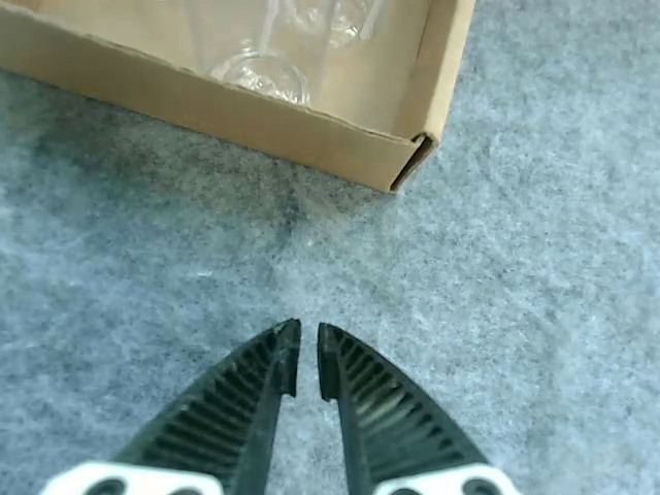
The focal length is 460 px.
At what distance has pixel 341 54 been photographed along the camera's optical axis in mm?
181

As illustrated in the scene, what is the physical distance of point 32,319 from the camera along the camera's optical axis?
0.14 metres

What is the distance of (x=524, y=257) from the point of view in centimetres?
17.0

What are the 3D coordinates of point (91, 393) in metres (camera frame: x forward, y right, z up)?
(0.132, -0.071, -0.041)

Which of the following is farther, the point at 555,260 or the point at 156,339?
the point at 555,260

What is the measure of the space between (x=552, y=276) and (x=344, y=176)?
8.4cm

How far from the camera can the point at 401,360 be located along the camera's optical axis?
0.15 metres

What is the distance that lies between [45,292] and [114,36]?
0.09m

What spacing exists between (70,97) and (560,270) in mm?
182

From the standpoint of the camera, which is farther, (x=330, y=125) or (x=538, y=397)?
(x=538, y=397)

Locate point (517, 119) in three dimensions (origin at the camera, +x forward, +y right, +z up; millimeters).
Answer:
(189, 71, 52)

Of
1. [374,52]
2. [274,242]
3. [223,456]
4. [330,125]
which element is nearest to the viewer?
[223,456]

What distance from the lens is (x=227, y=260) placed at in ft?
0.49

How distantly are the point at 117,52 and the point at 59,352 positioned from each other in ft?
0.28

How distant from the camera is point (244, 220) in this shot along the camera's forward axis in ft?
0.51

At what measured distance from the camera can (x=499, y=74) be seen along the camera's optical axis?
0.637 feet

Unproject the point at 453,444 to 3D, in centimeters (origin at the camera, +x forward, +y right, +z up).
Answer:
(8.1, 1.9, -3.4)

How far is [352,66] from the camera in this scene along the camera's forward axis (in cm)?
18.0

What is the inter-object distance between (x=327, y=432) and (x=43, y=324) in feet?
0.29

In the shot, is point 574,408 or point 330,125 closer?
point 330,125

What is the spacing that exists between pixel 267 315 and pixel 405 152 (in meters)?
0.07

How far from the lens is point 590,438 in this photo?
0.512 feet

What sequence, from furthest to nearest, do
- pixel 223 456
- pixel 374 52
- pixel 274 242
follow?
1. pixel 374 52
2. pixel 274 242
3. pixel 223 456
